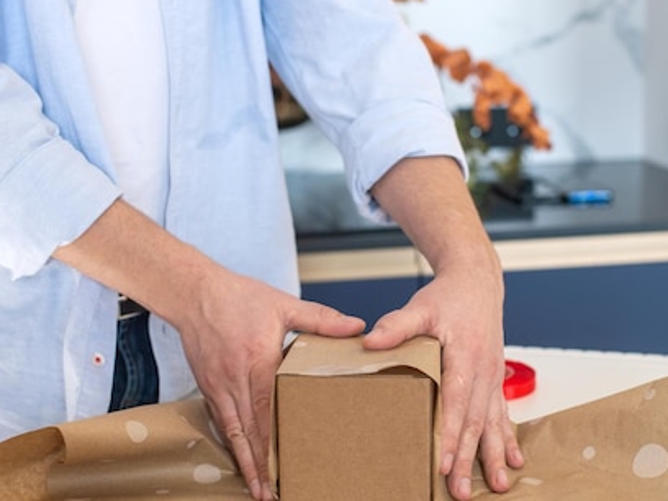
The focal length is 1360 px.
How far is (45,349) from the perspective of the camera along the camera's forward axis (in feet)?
3.79

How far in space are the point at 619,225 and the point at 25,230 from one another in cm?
107

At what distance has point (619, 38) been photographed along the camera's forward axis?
2.39m

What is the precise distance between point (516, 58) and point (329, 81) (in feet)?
3.89

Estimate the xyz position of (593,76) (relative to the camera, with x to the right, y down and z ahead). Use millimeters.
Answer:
(458, -308, 2400)

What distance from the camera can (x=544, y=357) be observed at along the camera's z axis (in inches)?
52.7

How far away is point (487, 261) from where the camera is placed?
1.10 m

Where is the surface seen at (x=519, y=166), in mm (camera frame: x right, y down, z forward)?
(307, -139, 2246)

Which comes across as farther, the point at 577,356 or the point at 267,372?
the point at 577,356

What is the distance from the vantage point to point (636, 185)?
2194 mm

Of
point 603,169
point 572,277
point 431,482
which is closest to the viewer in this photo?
point 431,482

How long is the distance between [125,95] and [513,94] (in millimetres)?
1137

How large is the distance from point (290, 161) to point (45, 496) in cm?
141

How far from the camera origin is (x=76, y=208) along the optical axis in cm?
101

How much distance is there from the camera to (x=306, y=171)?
2325mm

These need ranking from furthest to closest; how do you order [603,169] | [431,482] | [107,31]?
[603,169] > [107,31] > [431,482]

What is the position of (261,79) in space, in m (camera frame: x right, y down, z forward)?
(-0.06, -0.15, 1.22)

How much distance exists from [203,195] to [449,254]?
0.24 m

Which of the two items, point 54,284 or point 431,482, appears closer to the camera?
point 431,482

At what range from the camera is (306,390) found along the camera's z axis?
0.88 metres

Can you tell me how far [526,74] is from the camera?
7.82 feet

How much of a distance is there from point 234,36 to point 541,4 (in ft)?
4.08

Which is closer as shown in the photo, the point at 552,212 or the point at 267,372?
the point at 267,372
